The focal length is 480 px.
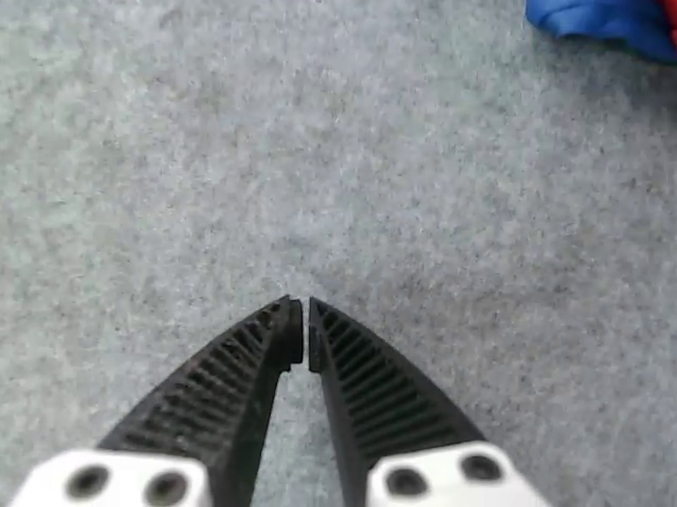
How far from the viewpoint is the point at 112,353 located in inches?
5.42

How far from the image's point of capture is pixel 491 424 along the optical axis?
0.135 m

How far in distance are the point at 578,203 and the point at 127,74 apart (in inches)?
5.43

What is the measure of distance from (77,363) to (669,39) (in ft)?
0.606

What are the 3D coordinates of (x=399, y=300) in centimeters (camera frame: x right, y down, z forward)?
(1.9, 1.5, 13.8)

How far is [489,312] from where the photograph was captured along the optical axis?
137mm

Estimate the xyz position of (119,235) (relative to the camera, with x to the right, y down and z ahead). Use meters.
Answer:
(-0.062, -0.004, 0.140)

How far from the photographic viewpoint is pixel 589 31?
0.122 metres

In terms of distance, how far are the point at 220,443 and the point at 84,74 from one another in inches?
4.68

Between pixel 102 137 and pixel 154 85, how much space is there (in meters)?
0.022

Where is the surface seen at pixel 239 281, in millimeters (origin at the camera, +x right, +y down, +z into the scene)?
(-27, 10, 139)

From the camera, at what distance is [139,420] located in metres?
0.087

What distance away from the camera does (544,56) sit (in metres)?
0.143

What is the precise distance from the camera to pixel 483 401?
0.444ft

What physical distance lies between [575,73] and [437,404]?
4.29 inches

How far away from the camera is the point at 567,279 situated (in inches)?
5.42

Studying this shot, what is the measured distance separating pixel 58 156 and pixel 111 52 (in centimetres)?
3.5

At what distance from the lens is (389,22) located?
5.68 inches
